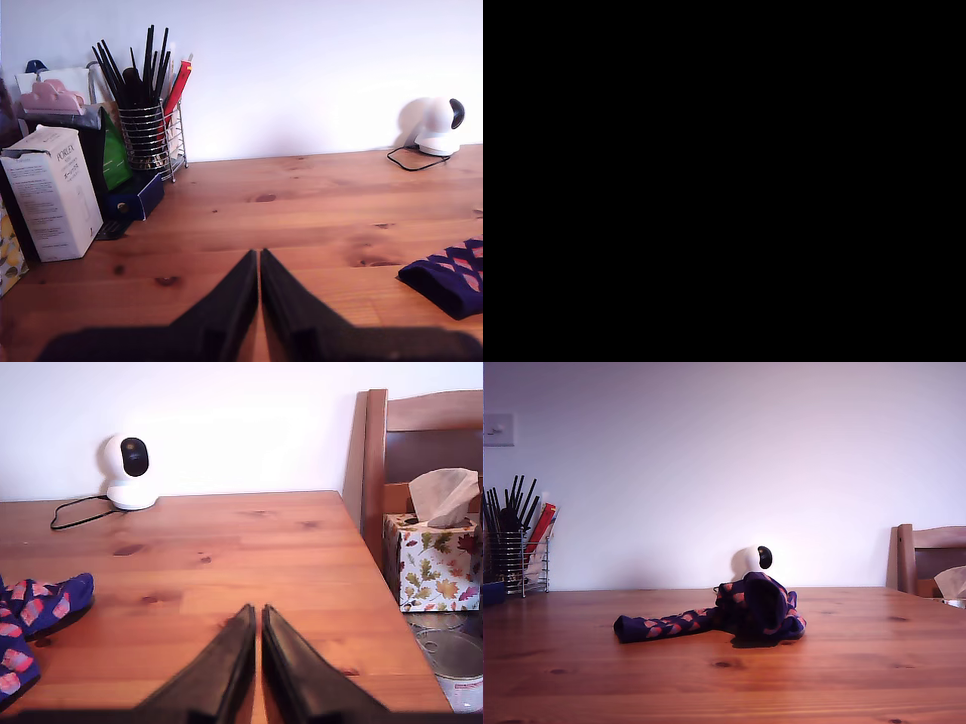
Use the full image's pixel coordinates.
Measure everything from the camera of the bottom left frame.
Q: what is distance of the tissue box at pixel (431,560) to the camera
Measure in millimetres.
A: 711 mm or so.
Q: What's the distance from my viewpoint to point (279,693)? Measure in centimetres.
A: About 9.7 cm from the camera.
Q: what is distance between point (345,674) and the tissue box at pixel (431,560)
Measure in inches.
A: Around 14.7 in, point to point.
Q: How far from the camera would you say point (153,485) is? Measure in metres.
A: 0.883 m from the camera.
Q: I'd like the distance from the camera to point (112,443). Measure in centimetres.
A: Approximately 80.1 cm.
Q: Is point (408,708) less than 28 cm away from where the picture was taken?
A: No.
